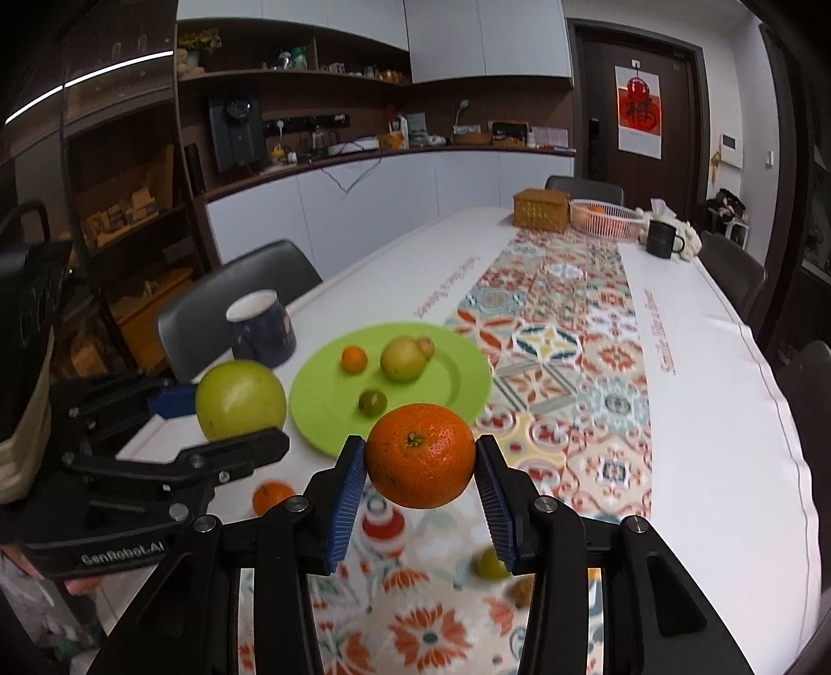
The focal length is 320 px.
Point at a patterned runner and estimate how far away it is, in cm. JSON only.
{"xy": [572, 364], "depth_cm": 36.5}
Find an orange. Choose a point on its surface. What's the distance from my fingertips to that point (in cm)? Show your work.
Where the fingertips would meet: pixel (422, 445), depth: about 12.9 cm
Orange: pixel (421, 455), depth: about 10.4 cm
Forward = object depth - fingertip depth = 10.4 - 12.9 = -2.5 cm
Right of the fingertips: about -0.1 cm
Down from the fingertips: about -0.4 cm
Distance = sqrt(forward^2 + right^2 + down^2) = sqrt((-2.5)^2 + (-0.1)^2 + (-0.4)^2) = 2.5 cm
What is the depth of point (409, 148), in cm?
156.9
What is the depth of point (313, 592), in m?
0.183
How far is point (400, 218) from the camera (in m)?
1.629
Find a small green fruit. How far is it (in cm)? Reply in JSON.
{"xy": [373, 401], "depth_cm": 30.9}
